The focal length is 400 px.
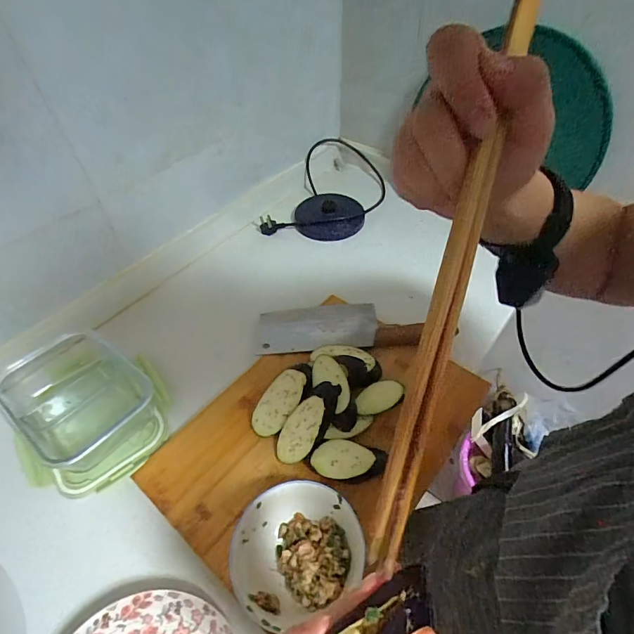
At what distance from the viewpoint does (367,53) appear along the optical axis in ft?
2.15

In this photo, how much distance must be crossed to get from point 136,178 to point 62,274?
188 mm

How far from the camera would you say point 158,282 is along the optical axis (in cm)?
70.8

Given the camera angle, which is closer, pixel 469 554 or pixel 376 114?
pixel 469 554

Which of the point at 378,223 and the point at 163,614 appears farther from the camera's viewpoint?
the point at 378,223

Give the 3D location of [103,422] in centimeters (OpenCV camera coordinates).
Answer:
(-28.7, 14.1, 53.4)

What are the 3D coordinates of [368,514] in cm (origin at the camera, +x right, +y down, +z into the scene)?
(6.0, 23.0, 46.3)

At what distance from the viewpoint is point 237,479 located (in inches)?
19.02

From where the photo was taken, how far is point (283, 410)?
1.682 ft

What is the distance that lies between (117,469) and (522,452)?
0.88m

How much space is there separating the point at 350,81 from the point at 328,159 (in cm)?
21.9

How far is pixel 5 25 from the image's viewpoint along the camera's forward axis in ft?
1.38

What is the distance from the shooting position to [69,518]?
483 millimetres

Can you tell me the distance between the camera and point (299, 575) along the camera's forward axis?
387 millimetres

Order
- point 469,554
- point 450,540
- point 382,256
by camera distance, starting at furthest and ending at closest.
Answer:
point 382,256 > point 450,540 > point 469,554

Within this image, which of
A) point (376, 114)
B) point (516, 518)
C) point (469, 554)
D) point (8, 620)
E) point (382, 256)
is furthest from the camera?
point (376, 114)

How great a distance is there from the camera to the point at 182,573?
43.2 centimetres

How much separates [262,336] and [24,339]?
34.3cm

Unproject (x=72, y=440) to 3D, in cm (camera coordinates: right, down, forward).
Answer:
(-32.5, 16.4, 52.8)

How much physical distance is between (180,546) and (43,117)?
53.1 cm

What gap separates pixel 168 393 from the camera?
576 mm

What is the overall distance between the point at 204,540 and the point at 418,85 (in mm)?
942

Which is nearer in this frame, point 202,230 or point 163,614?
point 163,614
